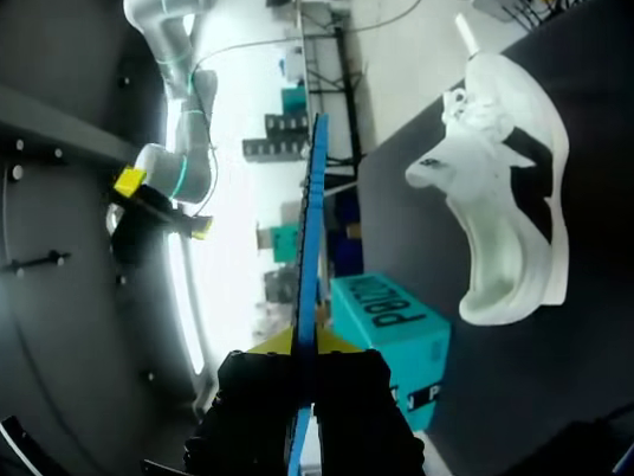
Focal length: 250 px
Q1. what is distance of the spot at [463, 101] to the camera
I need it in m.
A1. 0.20 m

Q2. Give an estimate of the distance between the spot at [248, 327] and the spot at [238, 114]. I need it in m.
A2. 2.93 m

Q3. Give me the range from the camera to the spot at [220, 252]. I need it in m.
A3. 3.13 m

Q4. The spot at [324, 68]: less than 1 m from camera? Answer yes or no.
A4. No

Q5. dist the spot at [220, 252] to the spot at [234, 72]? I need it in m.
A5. 2.52 m

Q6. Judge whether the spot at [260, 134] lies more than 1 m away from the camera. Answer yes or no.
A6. Yes

